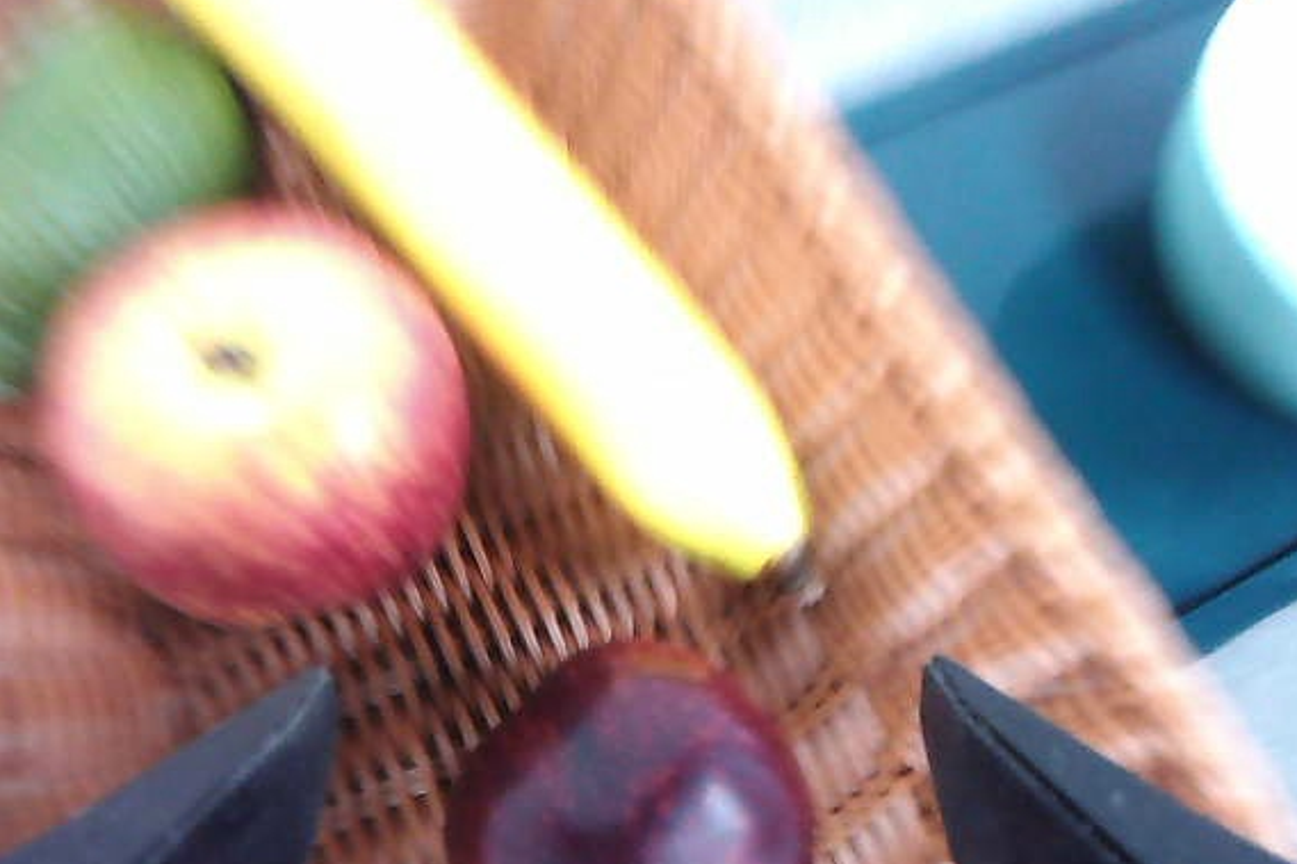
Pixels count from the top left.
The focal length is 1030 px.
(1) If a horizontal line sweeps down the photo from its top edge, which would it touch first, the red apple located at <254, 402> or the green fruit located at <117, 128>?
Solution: The green fruit
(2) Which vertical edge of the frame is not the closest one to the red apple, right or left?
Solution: Right
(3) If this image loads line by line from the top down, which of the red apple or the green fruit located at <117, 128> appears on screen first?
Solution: The green fruit
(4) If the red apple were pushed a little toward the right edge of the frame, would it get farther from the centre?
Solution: No
